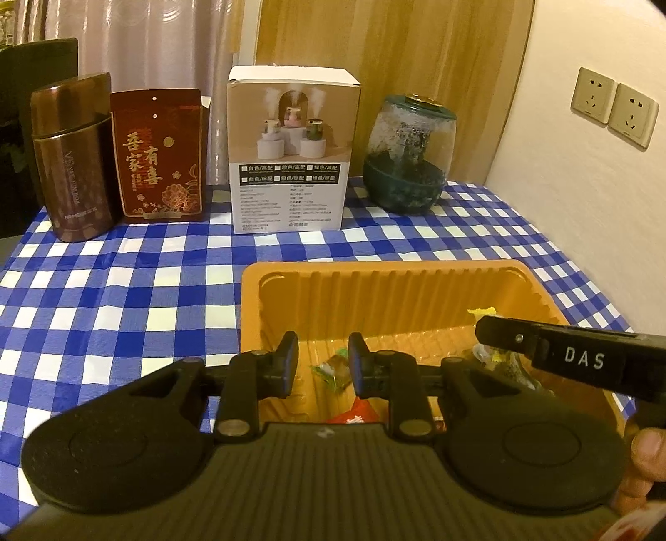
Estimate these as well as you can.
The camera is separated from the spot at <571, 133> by 38.4 cm.
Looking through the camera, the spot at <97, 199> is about 29.1 cm away.
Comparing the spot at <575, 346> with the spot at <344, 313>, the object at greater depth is the spot at <344, 313>.
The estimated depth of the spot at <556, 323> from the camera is 21.8 cm.
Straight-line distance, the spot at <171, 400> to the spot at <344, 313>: 19.3 cm.
